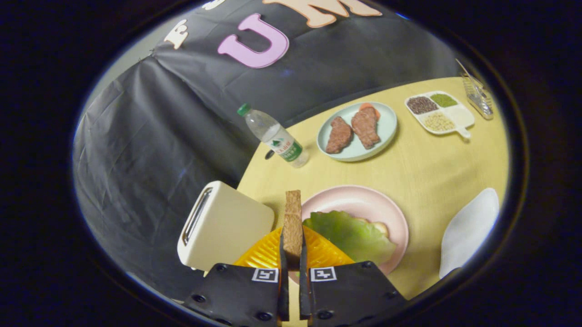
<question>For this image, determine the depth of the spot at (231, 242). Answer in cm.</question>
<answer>22.5 cm from the camera.</answer>
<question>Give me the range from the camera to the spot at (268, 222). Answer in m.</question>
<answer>Roughly 0.302 m from the viewpoint.</answer>
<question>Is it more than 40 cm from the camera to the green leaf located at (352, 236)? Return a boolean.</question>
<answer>False</answer>
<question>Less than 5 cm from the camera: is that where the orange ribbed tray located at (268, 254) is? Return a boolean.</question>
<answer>False</answer>
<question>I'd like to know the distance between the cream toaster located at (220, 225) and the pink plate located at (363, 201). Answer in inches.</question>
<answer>9.8 in</answer>
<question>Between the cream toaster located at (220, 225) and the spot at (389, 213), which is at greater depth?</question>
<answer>The farther one is the cream toaster located at (220, 225).</answer>
